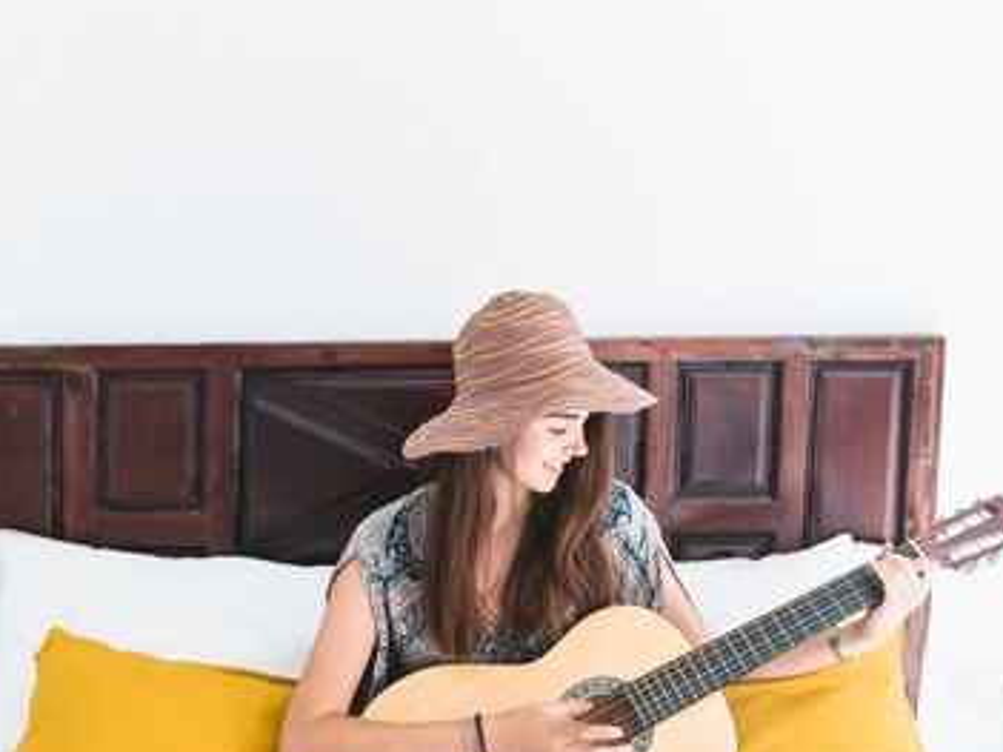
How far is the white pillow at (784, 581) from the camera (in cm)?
203.1
